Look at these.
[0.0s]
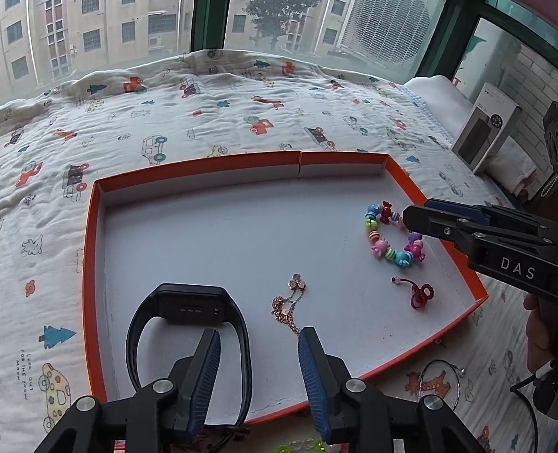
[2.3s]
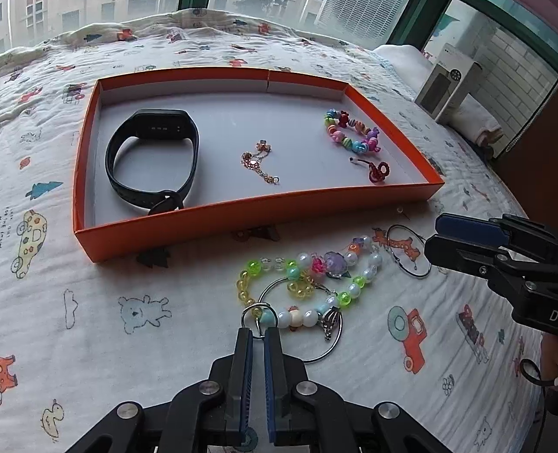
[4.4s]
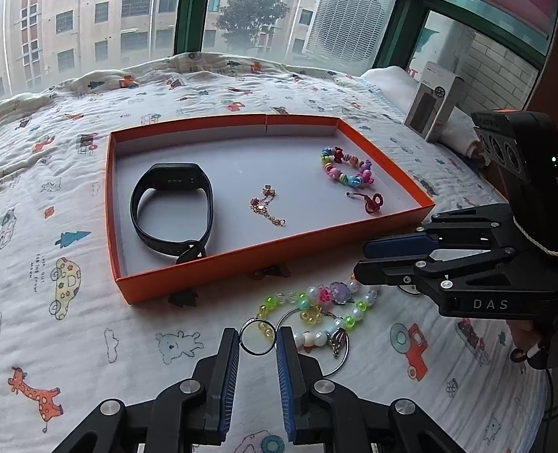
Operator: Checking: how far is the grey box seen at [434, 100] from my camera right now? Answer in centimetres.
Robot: 45.1
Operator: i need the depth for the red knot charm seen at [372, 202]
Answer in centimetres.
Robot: 25.9
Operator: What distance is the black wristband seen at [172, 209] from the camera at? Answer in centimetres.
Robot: 20.5
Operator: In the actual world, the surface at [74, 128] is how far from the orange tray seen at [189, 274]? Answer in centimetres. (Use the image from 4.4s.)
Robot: 30.8
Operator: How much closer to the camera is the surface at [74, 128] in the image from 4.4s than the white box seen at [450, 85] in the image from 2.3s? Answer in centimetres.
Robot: 13.3
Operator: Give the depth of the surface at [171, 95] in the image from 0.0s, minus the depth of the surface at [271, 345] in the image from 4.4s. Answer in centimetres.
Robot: 18.4
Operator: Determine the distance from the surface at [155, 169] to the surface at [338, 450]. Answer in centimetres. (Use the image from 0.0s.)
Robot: 23.8
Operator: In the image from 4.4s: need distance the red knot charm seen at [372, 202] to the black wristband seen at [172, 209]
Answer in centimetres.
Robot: 18.9
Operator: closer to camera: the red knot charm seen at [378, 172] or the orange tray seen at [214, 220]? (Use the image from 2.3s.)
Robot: orange tray
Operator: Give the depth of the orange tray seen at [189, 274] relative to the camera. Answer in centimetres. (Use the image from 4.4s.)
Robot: 14.7
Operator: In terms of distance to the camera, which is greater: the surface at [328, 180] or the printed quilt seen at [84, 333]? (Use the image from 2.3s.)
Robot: surface at [328, 180]
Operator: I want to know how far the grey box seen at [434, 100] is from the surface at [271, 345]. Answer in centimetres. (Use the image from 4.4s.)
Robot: 56.9
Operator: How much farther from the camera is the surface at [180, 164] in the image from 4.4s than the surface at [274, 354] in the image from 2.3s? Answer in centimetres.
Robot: 11.3
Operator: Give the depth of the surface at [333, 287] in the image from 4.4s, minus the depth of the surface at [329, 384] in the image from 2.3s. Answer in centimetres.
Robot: 6.5
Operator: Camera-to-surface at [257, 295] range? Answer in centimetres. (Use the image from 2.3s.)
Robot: 13.7
